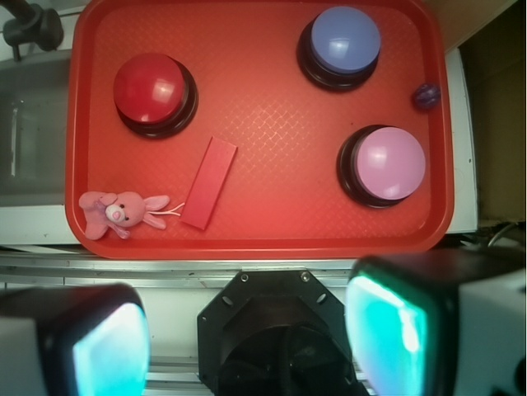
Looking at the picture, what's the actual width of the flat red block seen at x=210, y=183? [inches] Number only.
1.1
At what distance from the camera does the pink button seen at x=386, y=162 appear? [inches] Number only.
10.1
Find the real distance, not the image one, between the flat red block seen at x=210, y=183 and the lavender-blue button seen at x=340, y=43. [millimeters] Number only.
189
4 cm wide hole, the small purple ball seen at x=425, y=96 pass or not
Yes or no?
yes
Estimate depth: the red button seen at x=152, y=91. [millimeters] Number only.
252
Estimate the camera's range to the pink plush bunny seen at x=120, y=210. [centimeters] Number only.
25.2
